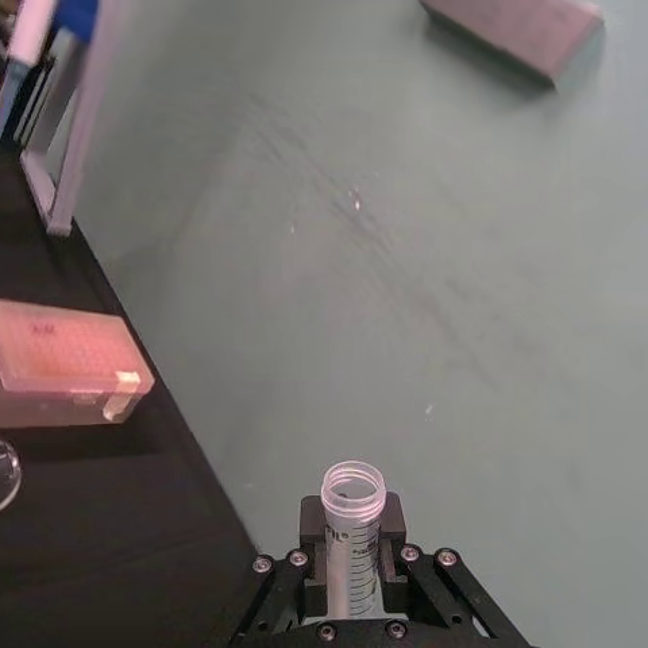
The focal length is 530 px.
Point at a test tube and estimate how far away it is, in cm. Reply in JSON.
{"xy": [353, 485], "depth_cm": 15.0}
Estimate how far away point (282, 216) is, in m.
0.924
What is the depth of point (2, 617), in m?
0.300
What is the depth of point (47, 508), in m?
0.363
